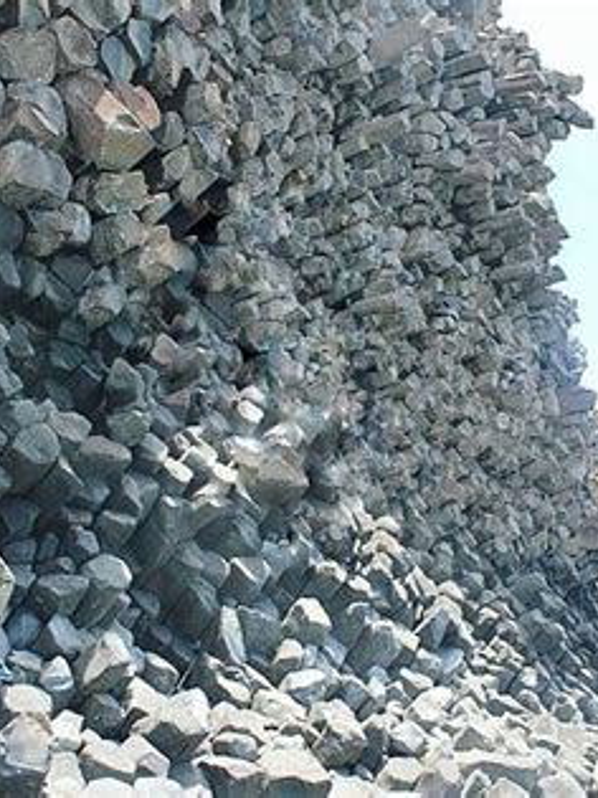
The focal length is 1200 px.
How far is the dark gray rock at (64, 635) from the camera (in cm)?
659.8
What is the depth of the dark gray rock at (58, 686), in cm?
632.8
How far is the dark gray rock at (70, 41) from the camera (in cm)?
760.2
